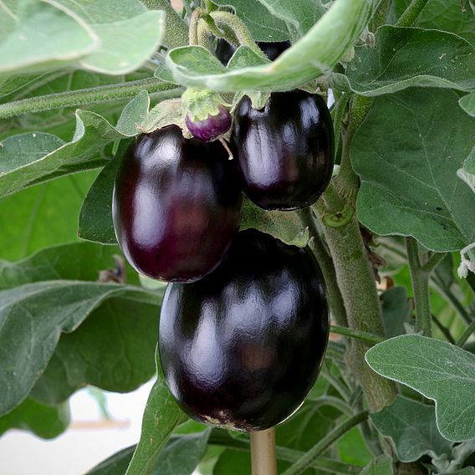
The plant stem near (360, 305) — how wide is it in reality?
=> 2.4 centimetres
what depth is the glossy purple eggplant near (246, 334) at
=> 74.7 centimetres
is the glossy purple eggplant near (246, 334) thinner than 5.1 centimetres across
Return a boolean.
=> False
